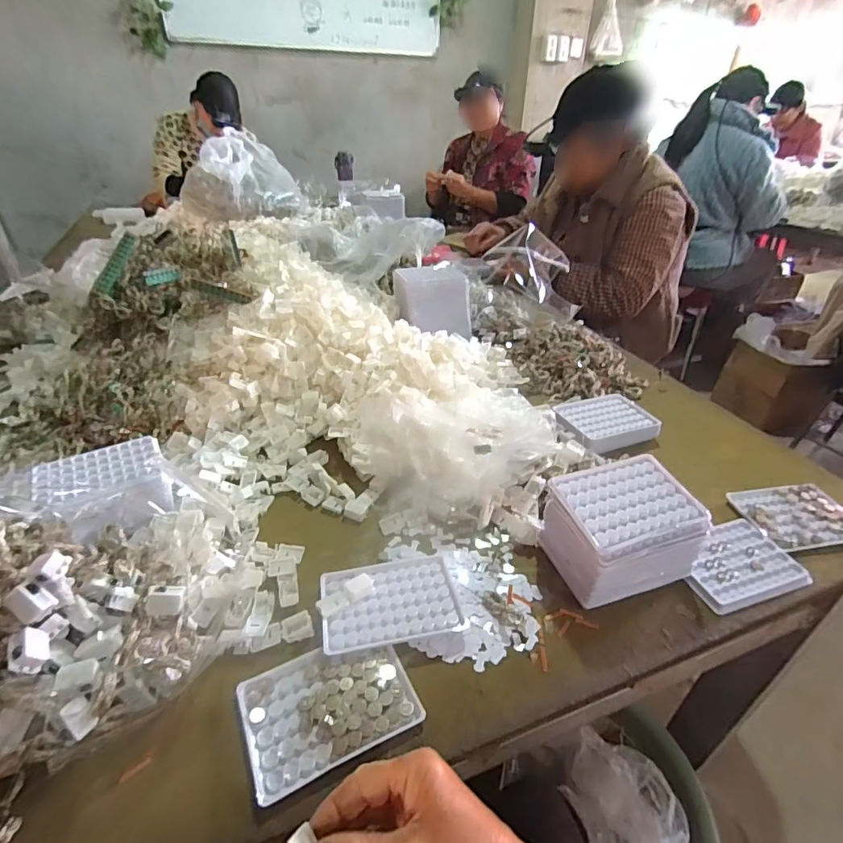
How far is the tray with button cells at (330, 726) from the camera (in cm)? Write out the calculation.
Edge pixels: (246, 751), (406, 672)
True size ≈ 14.5 cm
Size in pixels = √((406 − 246)² + (751 − 672)²) = 178 px
Focal length ≈ 480 px
Distance = focal length × true size ÷ size in pixels = 480 × 14.5 ÷ 178 = 39.1 cm
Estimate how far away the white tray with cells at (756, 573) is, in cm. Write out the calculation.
Edge pixels: (712, 526), (789, 592)
True size ≈ 10.8 cm
Size in pixels = √((789 − 712)² + (592 − 526)²) = 101 px
Distance = focal length × true size ÷ size in pixels = 480 × 10.8 ÷ 101 = 51.3 cm
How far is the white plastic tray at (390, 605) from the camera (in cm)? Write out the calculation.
Edge pixels: (321, 617), (456, 591)
True size ≈ 13.1 cm
Size in pixels = √((456 − 321)² + (617 − 591)²) = 137 px
Distance = focal length × true size ÷ size in pixels = 480 × 13.1 ÷ 137 = 45.9 cm
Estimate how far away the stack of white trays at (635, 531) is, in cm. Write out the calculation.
Edge pixels: (545, 553), (701, 503)
True size ≈ 16.9 cm
Size in pixels = √((701 − 545)² + (553 − 503)²) = 164 px
Distance = focal length × true size ÷ size in pixels = 480 × 16.9 ÷ 164 = 49.5 cm
